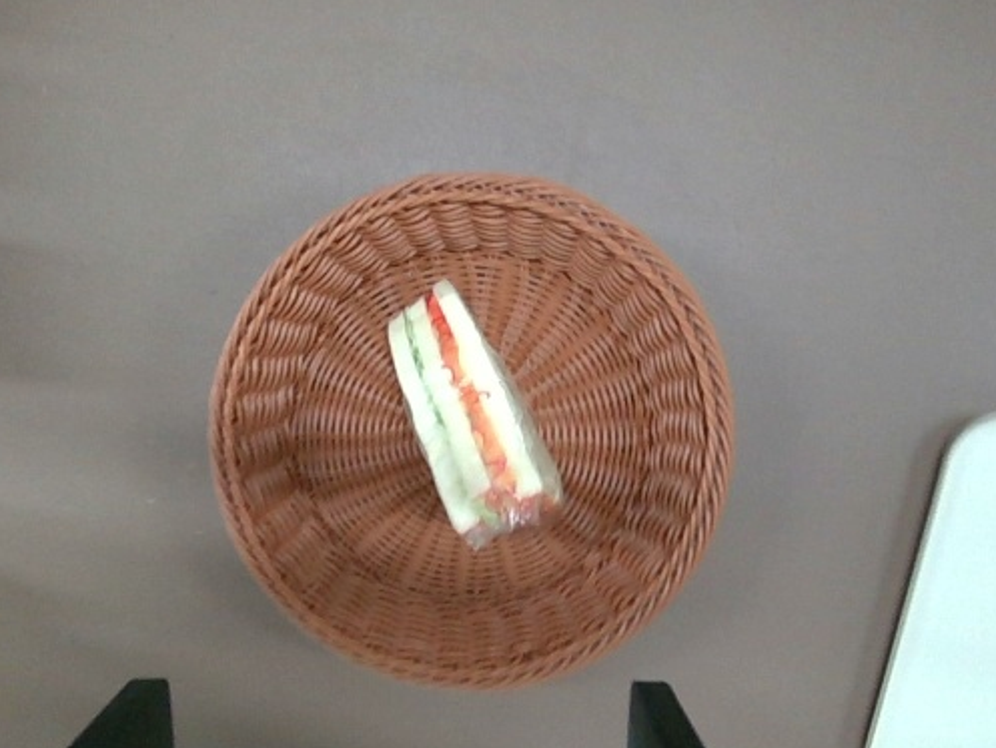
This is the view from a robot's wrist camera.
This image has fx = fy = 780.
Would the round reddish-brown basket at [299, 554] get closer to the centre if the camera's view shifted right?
No.
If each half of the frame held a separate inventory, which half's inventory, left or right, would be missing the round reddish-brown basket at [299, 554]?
Right.
